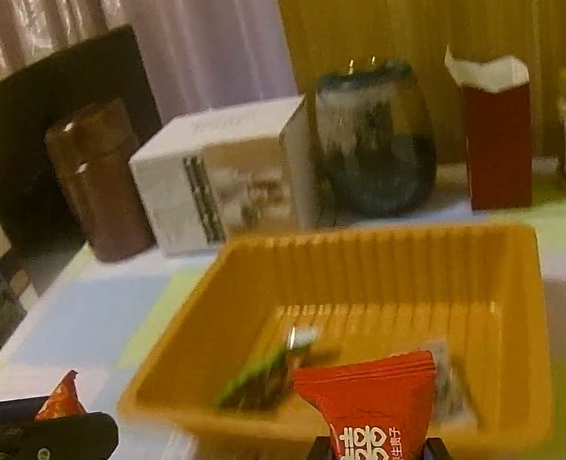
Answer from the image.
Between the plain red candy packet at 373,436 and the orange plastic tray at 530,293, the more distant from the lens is the orange plastic tray.
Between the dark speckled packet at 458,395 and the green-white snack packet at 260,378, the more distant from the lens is the green-white snack packet.
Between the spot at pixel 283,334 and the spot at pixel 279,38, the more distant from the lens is the spot at pixel 279,38.
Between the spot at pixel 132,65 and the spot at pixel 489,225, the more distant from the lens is the spot at pixel 132,65.
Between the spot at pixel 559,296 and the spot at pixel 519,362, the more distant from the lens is the spot at pixel 559,296.
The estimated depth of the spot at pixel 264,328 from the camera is 449 mm.
